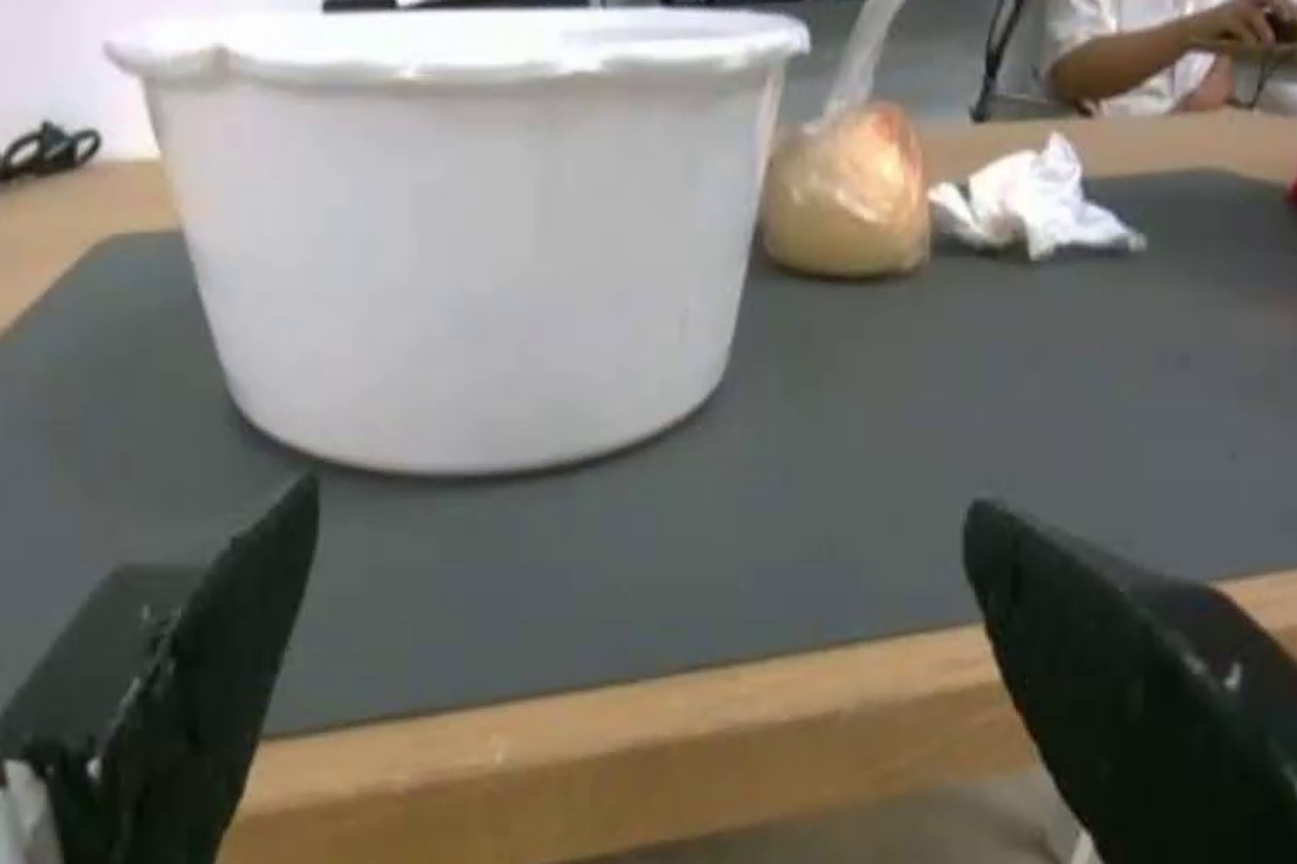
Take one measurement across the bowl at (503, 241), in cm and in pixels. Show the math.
Physical size ≈ 17.5 cm
Edge pixels: (186, 246), (753, 238)
Apparent size = √((753 - 186)² + (246 - 238)²) = 567 px
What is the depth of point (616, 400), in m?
0.251
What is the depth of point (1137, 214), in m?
0.528
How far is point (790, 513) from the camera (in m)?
0.242
